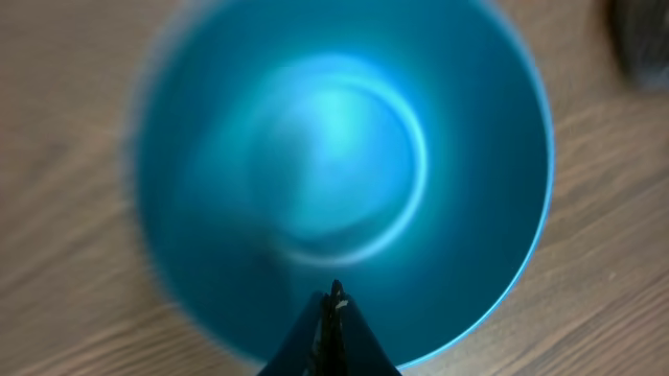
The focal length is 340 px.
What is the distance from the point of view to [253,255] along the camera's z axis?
18.1 cm

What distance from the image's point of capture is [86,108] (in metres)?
0.199

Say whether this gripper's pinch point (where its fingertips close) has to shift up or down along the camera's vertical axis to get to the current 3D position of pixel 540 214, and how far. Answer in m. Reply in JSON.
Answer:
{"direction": "up", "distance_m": 0.023}

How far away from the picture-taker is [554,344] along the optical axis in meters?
0.280

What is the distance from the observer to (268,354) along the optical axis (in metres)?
0.141

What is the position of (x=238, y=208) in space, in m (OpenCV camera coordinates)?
(-0.052, 0.010, 0.181)

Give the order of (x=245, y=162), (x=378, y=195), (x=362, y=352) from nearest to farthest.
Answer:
(x=362, y=352) < (x=245, y=162) < (x=378, y=195)

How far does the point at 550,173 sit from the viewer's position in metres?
0.138

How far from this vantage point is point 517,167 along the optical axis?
0.150m

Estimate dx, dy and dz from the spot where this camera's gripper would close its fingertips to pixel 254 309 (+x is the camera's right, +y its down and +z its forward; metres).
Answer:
(-0.037, 0.023, 0.063)

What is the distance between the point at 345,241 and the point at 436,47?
0.116 metres

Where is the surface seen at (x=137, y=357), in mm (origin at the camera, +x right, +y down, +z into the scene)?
(-132, 112, 223)

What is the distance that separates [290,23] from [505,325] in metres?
0.268

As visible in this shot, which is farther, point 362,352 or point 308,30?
point 308,30

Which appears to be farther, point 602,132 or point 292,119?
point 602,132

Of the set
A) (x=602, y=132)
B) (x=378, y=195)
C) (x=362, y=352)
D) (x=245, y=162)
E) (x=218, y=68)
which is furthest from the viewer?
(x=602, y=132)

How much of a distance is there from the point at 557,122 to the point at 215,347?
11.65 inches

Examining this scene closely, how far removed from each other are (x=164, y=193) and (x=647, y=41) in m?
0.313

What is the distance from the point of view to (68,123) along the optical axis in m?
0.199

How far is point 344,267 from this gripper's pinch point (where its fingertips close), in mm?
108

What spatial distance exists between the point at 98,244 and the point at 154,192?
0.358 feet

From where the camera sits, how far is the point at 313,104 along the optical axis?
0.614 feet

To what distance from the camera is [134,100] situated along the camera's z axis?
0.203m

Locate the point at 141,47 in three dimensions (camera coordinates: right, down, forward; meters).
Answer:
(-0.116, -0.084, 0.200)

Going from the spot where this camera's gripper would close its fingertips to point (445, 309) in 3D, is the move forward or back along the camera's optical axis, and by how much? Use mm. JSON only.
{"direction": "forward", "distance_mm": 61}

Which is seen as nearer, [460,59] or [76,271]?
[460,59]

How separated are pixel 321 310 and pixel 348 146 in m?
0.127
